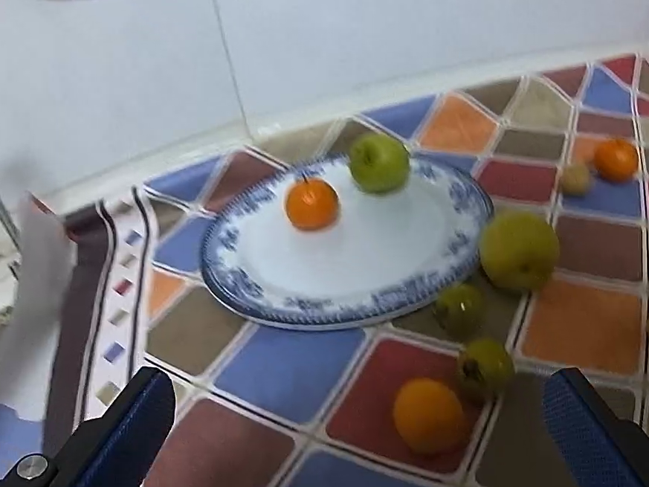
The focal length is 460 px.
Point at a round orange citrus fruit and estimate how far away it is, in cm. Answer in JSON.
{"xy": [427, 410], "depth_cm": 18.6}
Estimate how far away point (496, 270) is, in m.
0.25
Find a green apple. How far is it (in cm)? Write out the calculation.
Location: (378, 157)
Edge pixels: (349, 163), (409, 163)
Apparent size = 409 − 349 = 60 px
True size ≈ 4.8 cm
Depth = focal length × true size / apparent size = 460 × 4.8 / 60 = 36.8 cm
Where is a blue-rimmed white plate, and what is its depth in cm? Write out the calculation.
Location: (394, 248)
Edge pixels: (201, 271), (493, 210)
Apparent size = √((493 − 201)² + (271 − 210)²) = 298 px
True size ≈ 21.3 cm
Depth = focal length × true size / apparent size = 460 × 21.3 / 298 = 32.9 cm
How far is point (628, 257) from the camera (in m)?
0.27
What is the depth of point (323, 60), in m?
0.42
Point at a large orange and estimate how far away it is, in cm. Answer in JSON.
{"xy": [617, 161], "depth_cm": 33.5}
